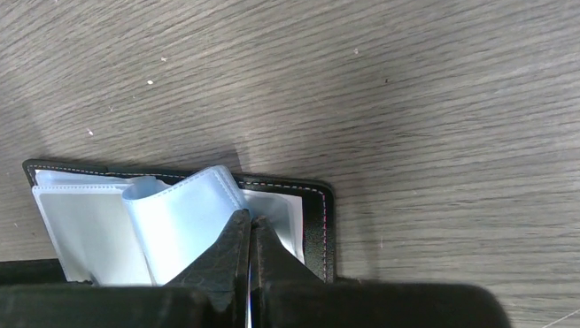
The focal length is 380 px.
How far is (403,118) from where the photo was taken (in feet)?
0.39

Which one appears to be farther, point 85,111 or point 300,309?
point 85,111

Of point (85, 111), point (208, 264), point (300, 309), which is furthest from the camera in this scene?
point (85, 111)

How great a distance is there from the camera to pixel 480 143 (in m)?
0.12

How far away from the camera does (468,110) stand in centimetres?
11.2

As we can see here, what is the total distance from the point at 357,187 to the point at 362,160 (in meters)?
0.01

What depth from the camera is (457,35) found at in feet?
0.35

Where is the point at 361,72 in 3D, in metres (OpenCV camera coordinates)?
(0.021, -0.027, 0.118)

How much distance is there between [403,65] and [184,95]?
3.03 inches

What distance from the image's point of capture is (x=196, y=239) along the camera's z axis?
5.81 inches

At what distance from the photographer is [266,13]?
0.12 metres

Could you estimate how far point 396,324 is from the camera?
0.107 feet

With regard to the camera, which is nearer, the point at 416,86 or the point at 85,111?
the point at 416,86

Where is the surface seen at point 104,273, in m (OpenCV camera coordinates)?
(-0.092, 0.055, 0.181)

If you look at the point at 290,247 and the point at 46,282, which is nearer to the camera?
the point at 290,247

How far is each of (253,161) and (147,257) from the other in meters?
0.07

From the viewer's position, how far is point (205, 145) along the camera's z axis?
0.15 m

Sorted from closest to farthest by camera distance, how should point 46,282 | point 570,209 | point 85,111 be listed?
point 570,209 → point 85,111 → point 46,282

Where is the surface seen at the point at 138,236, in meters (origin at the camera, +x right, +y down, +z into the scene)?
(-0.064, 0.031, 0.156)

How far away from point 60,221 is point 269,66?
0.14 meters

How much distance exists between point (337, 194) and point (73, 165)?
0.13 metres

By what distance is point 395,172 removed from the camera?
126 mm

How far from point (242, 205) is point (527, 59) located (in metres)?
0.10
